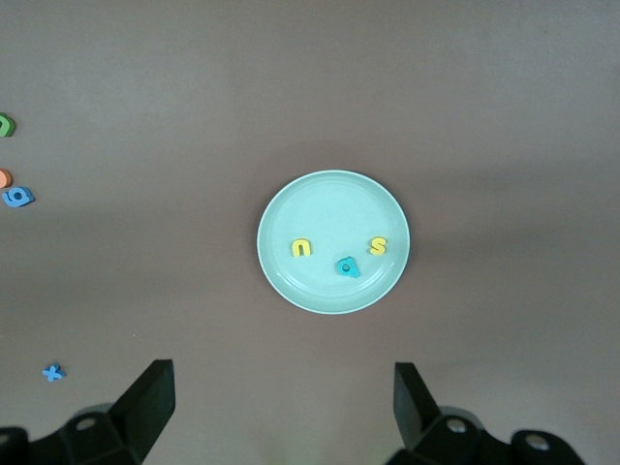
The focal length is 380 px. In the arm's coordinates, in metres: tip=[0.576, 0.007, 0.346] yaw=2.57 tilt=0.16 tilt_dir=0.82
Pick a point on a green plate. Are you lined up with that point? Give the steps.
Green plate: at (290, 208)
Where the gripper would land: (308, 209)
Offset right in the picture ≈ -0.024 m
Offset up in the picture ≈ 0.001 m
Picture right, in the arm's axes = (cos(yaw), sin(yaw)) = (cos(2.57), sin(2.57)) = (-0.841, 0.541)
Picture up, in the arm's axes = (-sin(yaw), cos(yaw)) = (-0.541, -0.841)
Move = offset right × picture right + offset up × picture up = -0.024 × (-0.841, 0.541) + 0.001 × (-0.541, -0.841) = (0.020, -0.014) m
Target = tip + move = (0.576, 0.007) + (0.020, -0.014) = (0.596, -0.007) m
Distance to move = √(0.020² + (-0.014)²) = 0.024 m
Lined up (within 0.02 m)? 0.024 ≥ 0.02, so no
